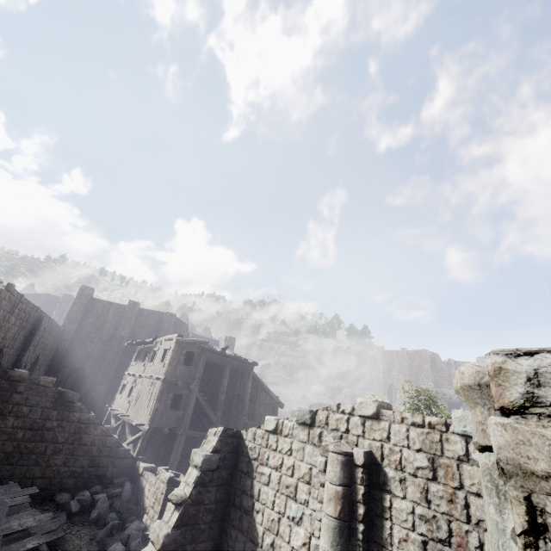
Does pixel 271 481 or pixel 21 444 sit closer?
pixel 271 481

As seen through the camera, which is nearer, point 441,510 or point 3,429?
point 441,510

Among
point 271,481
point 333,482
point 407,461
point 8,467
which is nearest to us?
point 407,461

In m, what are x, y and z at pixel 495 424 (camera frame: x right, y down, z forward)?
(1.21, 0.82, 1.52)

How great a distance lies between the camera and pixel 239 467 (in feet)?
31.4

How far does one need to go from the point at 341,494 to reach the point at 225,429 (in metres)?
4.90

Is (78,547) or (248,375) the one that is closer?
(78,547)

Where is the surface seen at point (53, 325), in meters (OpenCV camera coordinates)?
(-19.04, 4.32, 23.66)

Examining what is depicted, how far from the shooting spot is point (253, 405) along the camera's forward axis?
2427 cm

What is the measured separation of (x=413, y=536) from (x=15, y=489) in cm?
1478

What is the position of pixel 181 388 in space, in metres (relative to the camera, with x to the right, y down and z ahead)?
(-6.39, 7.68, 18.69)

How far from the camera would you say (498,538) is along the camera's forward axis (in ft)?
5.32

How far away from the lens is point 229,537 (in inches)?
343

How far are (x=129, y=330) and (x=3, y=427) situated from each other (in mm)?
19052

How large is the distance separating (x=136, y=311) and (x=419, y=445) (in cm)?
3240

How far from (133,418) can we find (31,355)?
10.0 meters

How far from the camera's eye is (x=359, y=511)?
6.08 meters

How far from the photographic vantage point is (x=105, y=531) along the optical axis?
37.0 ft

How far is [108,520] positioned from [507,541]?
52.9ft

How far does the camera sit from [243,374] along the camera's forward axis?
24.3 metres

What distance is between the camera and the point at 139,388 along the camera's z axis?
66.4 feet

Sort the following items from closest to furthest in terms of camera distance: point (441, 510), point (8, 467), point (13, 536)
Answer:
point (441, 510) → point (13, 536) → point (8, 467)

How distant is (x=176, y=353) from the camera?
19.0m
